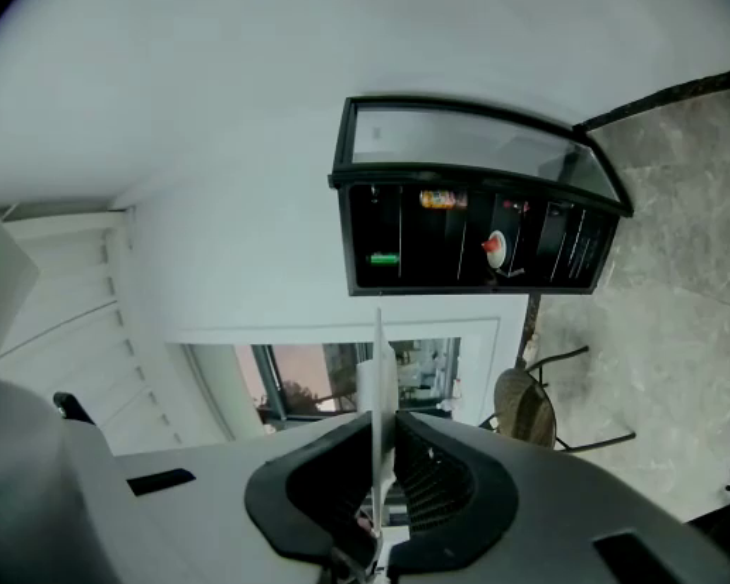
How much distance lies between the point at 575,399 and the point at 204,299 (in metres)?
1.976

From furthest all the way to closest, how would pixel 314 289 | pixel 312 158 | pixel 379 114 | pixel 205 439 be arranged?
pixel 205 439, pixel 314 289, pixel 312 158, pixel 379 114

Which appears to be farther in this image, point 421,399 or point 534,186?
point 421,399

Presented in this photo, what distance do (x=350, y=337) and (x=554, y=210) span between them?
106.6cm

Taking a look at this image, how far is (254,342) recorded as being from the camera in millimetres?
1119

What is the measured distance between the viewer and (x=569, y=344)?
728 millimetres

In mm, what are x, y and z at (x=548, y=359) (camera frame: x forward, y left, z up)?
(634, -706, -254)

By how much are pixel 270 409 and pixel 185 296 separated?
1.098 m

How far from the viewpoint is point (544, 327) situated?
0.919m

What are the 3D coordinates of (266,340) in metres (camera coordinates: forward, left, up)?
(1.110, 0.543, -0.260)

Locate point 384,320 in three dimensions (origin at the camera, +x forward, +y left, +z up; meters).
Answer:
(1.038, -0.096, -0.141)

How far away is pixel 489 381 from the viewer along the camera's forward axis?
1107mm

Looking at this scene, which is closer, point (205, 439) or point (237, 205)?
point (237, 205)

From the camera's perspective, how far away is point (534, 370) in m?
0.650

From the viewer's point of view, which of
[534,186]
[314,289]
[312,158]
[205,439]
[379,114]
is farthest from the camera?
[205,439]

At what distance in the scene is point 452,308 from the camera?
0.996m

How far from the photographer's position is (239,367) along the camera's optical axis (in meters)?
1.409

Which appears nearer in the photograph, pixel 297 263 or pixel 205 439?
pixel 297 263

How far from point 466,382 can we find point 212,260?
5.315 ft

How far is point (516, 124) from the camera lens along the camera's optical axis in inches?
20.33

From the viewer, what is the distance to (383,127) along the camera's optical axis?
52.9 centimetres

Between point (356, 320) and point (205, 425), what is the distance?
1.741 meters

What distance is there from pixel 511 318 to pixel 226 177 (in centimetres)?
159.2
